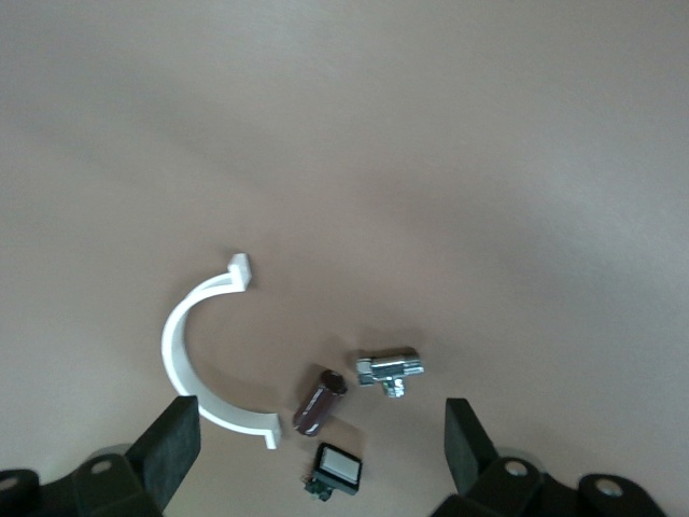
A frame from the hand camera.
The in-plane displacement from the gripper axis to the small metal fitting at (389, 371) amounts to 47 millimetres to the right and 52 millimetres down.
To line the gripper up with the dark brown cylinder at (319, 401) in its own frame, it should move 17 millimetres to the left and 84 millimetres down.
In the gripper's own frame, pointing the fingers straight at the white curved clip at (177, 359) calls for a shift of 152 millimetres to the left and 49 millimetres down.
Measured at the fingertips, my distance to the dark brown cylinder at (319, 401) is 230 millimetres.
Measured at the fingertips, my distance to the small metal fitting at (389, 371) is 216 millimetres.
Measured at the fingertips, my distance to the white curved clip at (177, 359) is 276 millimetres.
